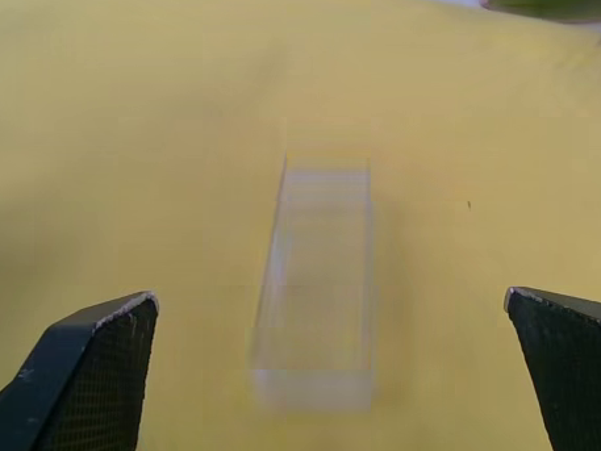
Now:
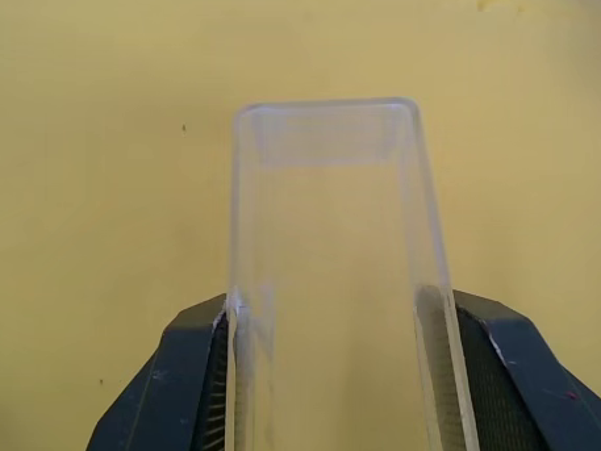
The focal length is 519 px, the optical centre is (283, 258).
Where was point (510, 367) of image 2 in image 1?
on the gripper
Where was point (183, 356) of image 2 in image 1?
on the gripper
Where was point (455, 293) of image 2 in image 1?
on the gripper
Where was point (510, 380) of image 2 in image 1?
on the gripper
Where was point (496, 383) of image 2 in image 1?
on the gripper
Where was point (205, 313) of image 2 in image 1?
on the gripper
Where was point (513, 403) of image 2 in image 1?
on the gripper
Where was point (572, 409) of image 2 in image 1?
on the gripper
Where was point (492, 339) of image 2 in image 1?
on the gripper
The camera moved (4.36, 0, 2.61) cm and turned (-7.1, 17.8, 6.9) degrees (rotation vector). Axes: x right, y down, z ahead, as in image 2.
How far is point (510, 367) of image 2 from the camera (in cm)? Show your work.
Same point in image 1: it moves with the camera, so can't triangulate
Depth ≈ 6.8 cm
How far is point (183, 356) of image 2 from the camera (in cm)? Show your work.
Same point in image 1: it moves with the camera, so can't triangulate
Depth ≈ 7.1 cm
